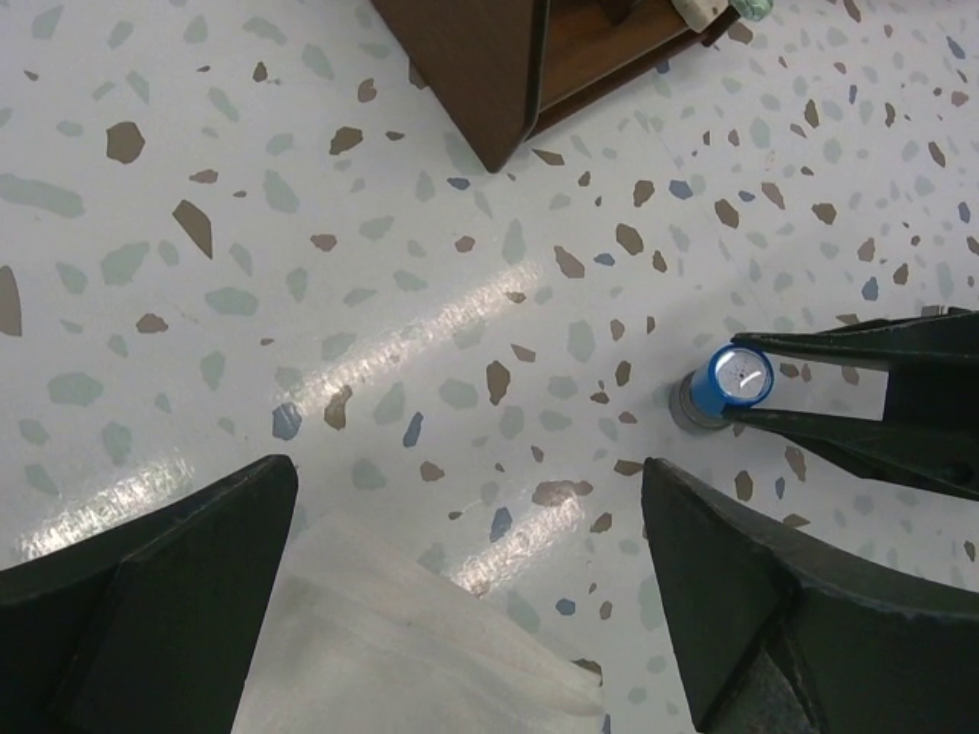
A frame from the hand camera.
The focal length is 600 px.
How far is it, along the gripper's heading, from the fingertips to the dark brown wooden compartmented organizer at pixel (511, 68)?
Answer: About 0.173 meters.
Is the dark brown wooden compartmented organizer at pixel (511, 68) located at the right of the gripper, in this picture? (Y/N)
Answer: Y.
